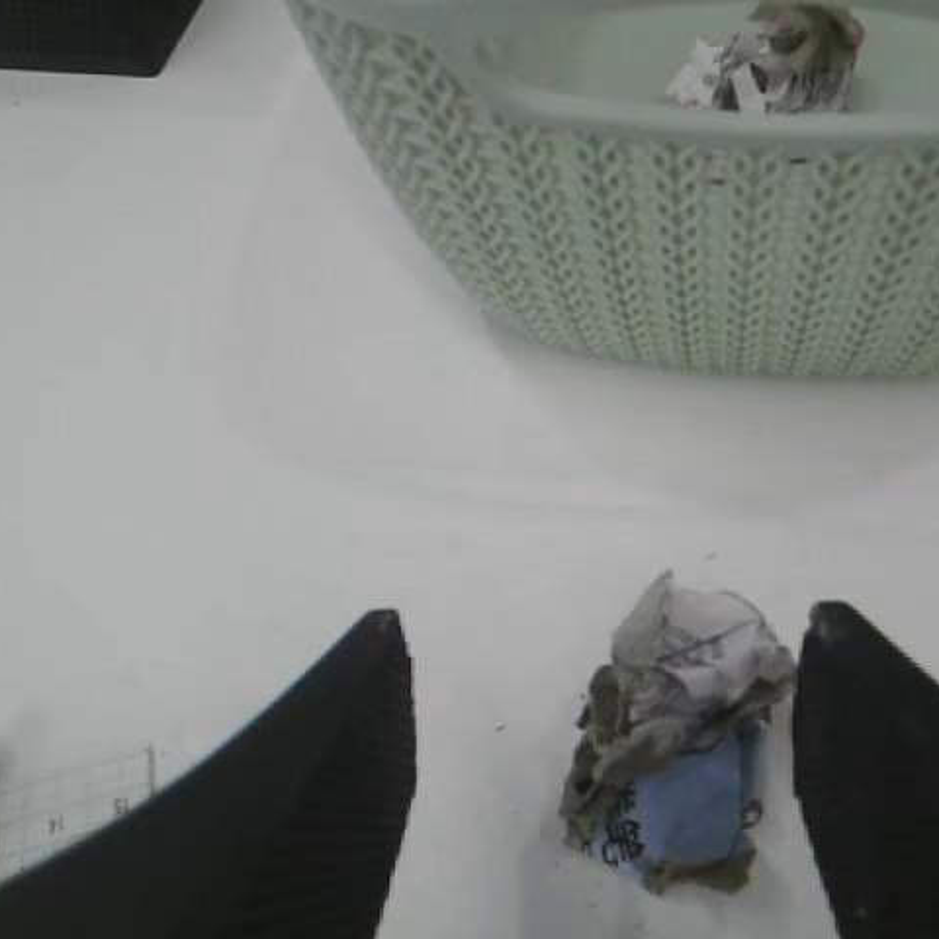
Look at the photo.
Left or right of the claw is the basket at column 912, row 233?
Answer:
right
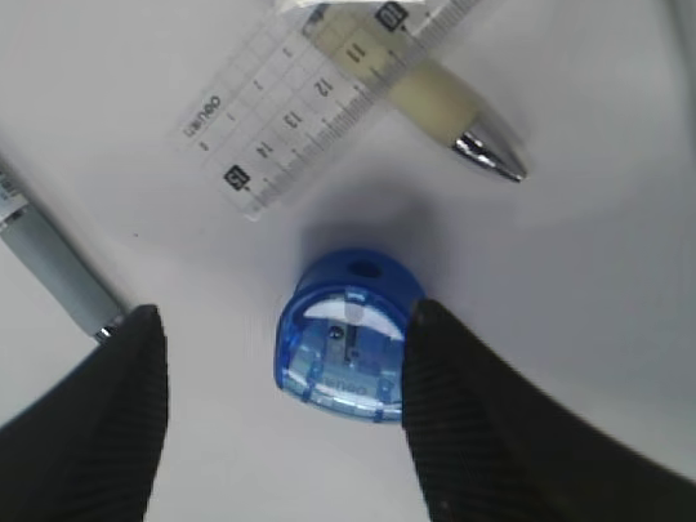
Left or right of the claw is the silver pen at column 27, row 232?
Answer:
left
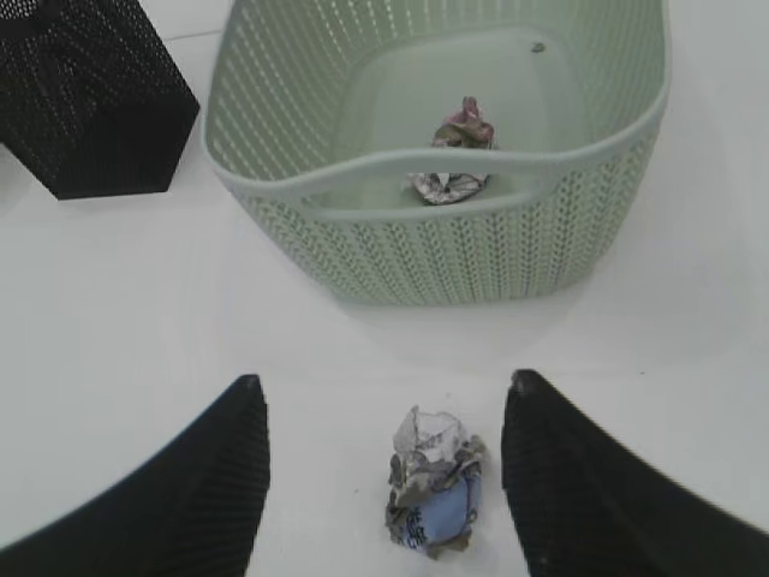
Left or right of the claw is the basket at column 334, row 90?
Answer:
left
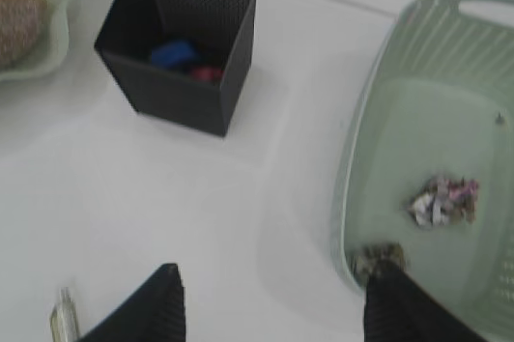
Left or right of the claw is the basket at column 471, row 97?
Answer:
right
